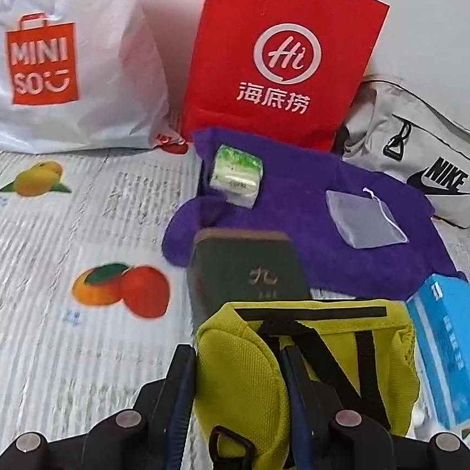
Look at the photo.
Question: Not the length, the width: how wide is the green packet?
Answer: around 5.5 centimeters

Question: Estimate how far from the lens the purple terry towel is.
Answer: around 42.9 centimeters

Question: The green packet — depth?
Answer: around 36.7 centimeters

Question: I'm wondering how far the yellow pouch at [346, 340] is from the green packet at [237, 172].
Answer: around 28.2 centimeters

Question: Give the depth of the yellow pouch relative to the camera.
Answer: around 12.4 centimeters

